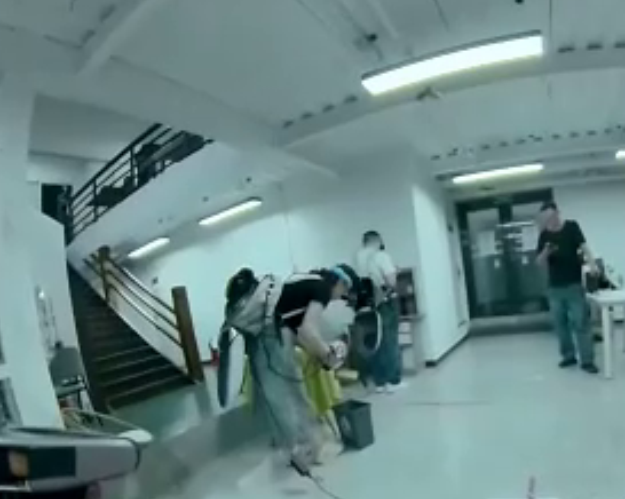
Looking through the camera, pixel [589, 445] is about 126.9 centimetres away.
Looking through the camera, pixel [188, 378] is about 458.1 centimetres away.
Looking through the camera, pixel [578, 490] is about 95.3 centimetres away.
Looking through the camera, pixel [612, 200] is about 386.5 centimetres away.
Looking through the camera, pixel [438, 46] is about 259.0 centimetres away.
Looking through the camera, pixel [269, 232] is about 515.4 centimetres away.
